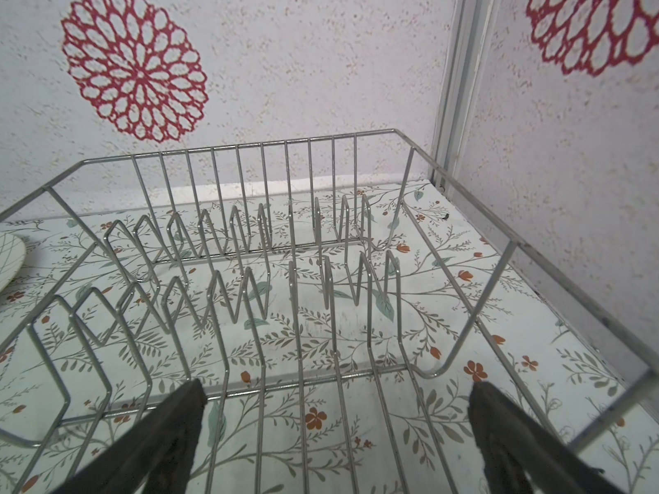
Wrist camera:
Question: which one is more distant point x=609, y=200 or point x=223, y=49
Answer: point x=223, y=49

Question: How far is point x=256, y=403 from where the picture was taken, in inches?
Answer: 8.3 inches

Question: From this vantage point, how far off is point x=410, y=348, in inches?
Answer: 9.3 inches

